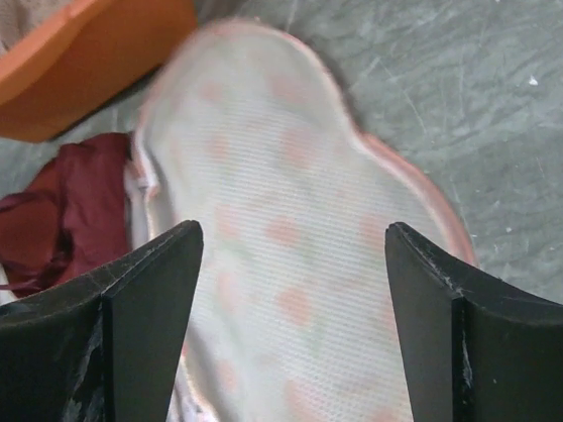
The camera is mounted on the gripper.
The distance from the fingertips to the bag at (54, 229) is 280 mm.
